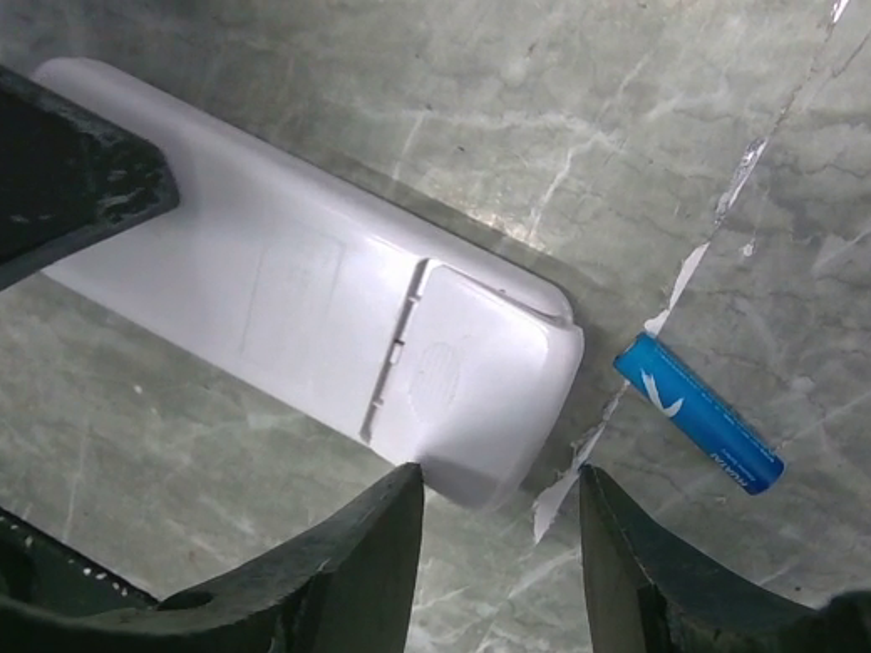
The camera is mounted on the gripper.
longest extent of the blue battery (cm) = 4.2
